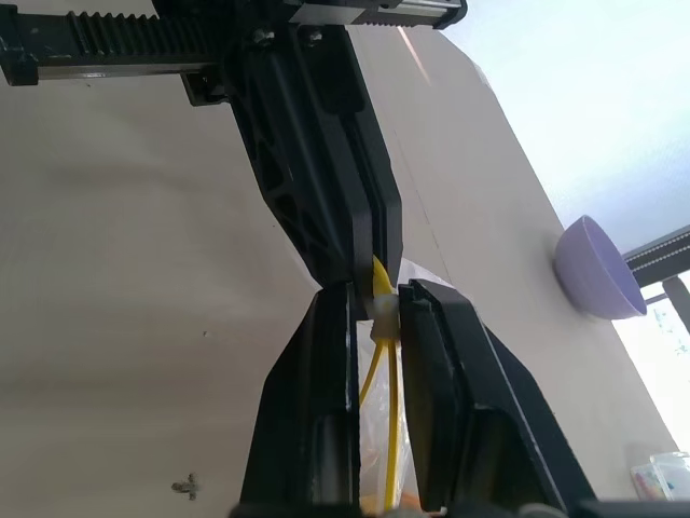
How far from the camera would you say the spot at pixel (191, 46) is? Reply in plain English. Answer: The spot at pixel (191, 46) appears at a camera distance of 10 cm.
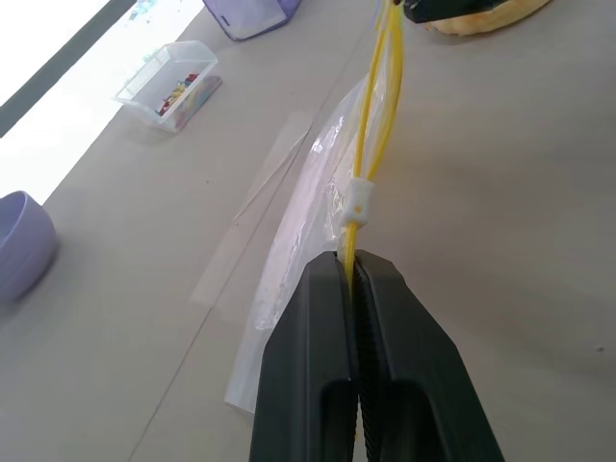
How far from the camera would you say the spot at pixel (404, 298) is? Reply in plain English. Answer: The spot at pixel (404, 298) appears at a camera distance of 7 cm.
